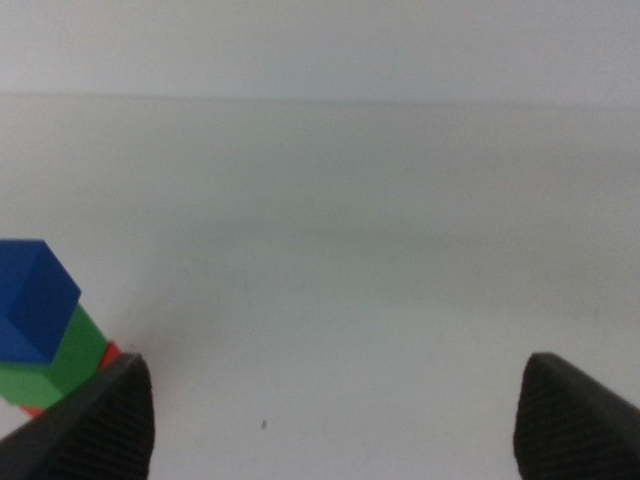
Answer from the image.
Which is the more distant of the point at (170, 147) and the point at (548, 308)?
Depth comparison of the point at (170, 147) and the point at (548, 308): the farther is the point at (170, 147).
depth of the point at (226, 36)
The point at (226, 36) has a depth from the camera of 596 mm.
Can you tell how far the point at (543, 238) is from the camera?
The camera is separated from the point at (543, 238) by 493 mm.
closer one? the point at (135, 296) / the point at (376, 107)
Comparing the point at (135, 296) with the point at (376, 107), the nearer to the camera is the point at (135, 296).
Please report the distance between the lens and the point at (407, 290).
The point at (407, 290) sits 473 mm from the camera.
